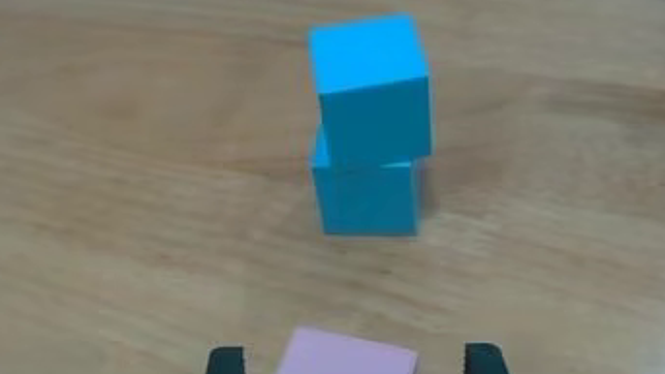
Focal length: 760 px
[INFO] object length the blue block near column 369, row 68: 4.1 centimeters
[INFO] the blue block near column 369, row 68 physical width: 2.8 centimeters
